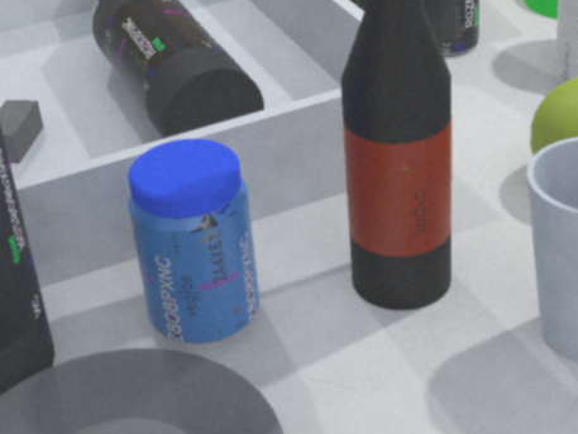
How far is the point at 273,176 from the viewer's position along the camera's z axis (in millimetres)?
741

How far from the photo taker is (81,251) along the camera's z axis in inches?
27.90

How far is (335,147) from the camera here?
0.749 m

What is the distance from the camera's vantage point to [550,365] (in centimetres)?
62.3

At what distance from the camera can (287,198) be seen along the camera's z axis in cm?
75.5

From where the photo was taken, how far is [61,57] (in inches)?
38.20

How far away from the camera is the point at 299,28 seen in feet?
3.081

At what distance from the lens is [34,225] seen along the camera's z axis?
2.248 ft

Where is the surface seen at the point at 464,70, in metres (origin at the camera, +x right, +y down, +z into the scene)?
(0.140, -0.117, 0.902)

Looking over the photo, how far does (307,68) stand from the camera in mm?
918
